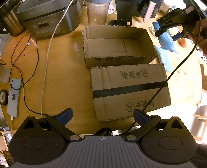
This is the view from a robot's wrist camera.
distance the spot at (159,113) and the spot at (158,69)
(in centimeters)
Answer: 17.8 cm
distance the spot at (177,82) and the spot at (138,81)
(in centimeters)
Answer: 28.3 cm
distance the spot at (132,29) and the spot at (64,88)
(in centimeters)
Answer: 32.5 cm
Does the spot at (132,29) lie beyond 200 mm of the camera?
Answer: yep
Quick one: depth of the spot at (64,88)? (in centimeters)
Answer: 30.2 cm
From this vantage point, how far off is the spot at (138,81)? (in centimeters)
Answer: 23.5 cm
